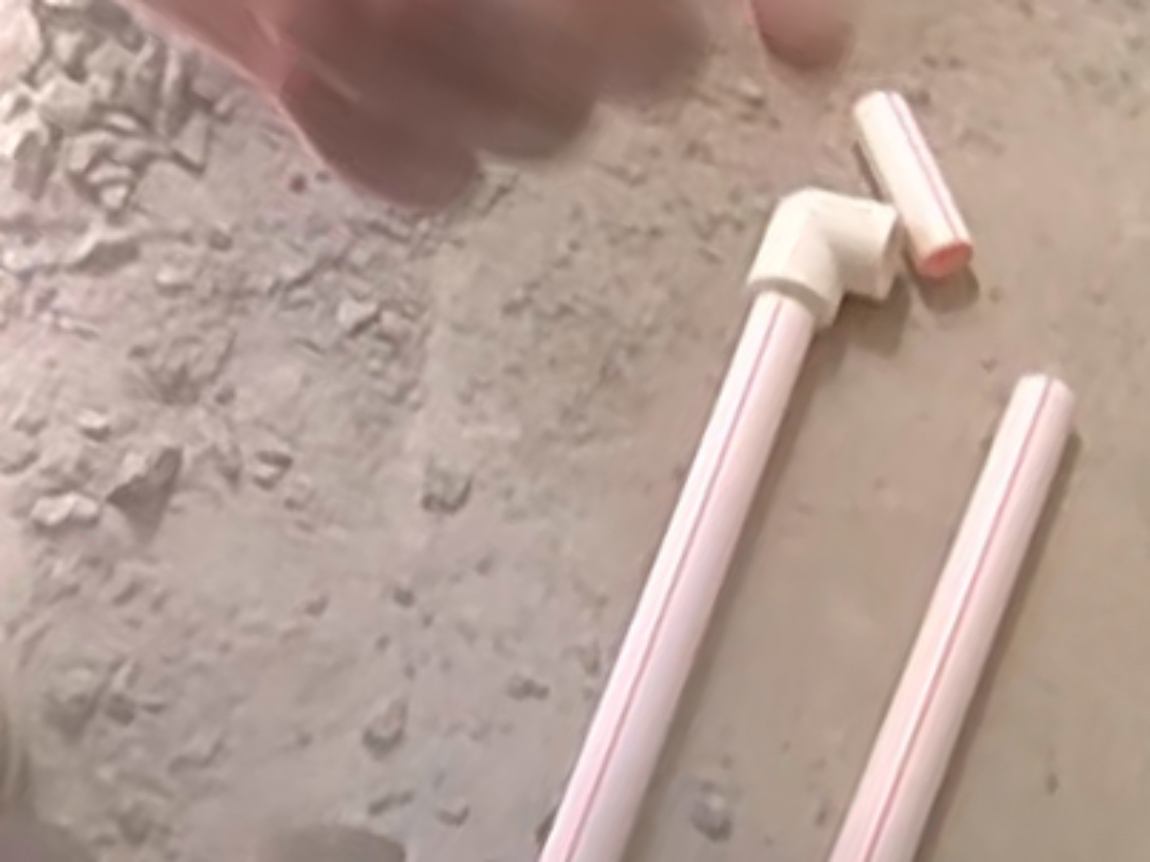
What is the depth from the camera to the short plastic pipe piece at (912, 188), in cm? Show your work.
Edge pixels: (866, 91), (957, 282)
Physical size across the view ≈ 7.0 cm
Size in the image = √((957 - 866)² + (282 - 91)²) = 212 px
Focal length ≈ 1780 px
Distance = focal length × physical size / size in the image = 1780 × 7.0 / 212 = 58.8 cm
